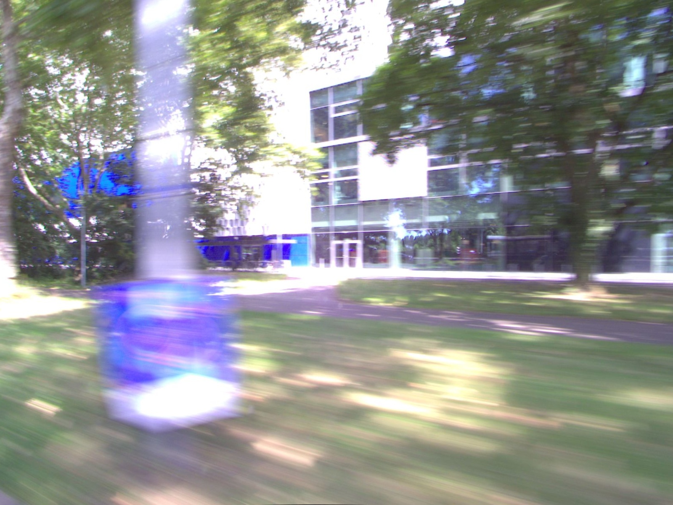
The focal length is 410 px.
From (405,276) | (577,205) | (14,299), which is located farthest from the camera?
(405,276)

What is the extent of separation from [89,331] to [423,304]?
33.6 feet

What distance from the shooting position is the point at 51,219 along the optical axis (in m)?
40.1

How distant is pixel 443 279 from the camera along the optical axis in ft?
78.7

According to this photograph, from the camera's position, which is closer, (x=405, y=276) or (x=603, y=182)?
(x=603, y=182)

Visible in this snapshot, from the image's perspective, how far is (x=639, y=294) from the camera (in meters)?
16.6

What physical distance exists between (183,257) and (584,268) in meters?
18.2

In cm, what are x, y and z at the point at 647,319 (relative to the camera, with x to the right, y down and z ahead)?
(785, 163, 1095)

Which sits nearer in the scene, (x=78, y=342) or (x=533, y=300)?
(x=78, y=342)

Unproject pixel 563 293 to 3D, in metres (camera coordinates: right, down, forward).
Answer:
(9.20, 1.59, 17.36)

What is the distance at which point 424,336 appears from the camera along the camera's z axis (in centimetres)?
712

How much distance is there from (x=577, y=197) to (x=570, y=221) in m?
1.13

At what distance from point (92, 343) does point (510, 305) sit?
1224 centimetres

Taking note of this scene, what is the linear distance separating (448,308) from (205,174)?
18258mm

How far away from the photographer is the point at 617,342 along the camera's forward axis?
24.8 feet

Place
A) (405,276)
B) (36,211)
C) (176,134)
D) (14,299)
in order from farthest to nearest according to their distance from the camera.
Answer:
1. (36,211)
2. (405,276)
3. (14,299)
4. (176,134)

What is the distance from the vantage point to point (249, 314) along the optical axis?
9971mm

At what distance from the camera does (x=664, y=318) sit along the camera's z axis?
11.0m

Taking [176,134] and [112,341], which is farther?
[112,341]

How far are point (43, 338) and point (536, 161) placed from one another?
18692 mm

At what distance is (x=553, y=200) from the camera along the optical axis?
17.2 metres

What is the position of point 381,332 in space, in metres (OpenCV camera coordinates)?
(0.81, 1.38, 7.49)

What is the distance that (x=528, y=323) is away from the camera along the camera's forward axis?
32.7 ft
